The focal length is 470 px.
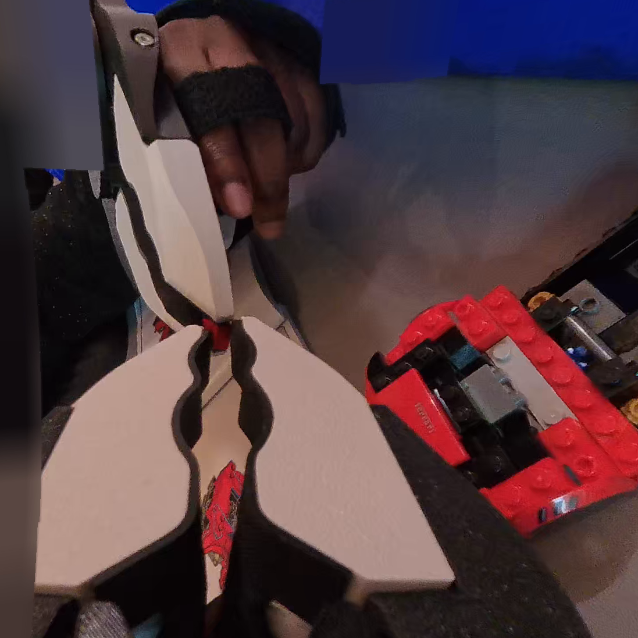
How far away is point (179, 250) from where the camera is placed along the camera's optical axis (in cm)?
13.4

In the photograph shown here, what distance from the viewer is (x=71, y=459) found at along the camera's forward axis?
0.073 metres

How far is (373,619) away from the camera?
60mm

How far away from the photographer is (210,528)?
0.222 meters

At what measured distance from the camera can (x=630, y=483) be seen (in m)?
0.126

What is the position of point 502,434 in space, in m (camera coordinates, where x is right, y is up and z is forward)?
(0.048, -0.033, 0.139)

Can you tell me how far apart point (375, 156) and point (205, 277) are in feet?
0.491

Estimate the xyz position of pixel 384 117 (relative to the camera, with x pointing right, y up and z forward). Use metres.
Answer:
(0.027, 0.100, 0.261)

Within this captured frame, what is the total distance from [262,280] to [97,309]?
6.55 inches

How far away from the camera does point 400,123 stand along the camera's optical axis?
0.251 meters

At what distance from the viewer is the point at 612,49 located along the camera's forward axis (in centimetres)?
16.2

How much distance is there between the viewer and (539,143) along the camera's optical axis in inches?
7.66

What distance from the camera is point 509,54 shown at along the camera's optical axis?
191mm

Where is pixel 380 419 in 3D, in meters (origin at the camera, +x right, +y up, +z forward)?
(0.010, -0.020, 0.095)

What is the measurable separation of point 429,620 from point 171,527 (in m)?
0.037
